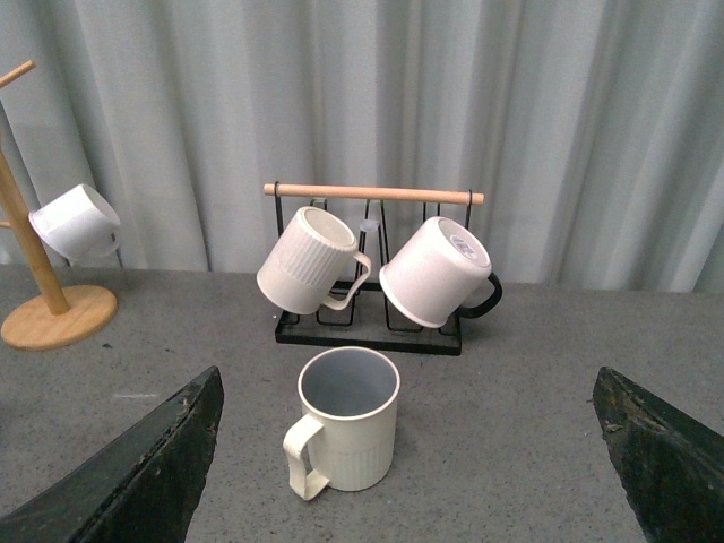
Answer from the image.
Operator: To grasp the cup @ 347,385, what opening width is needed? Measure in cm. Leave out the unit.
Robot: 7.7
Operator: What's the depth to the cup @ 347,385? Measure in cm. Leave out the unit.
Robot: 42.0
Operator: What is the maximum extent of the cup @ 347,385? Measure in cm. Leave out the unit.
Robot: 11.9
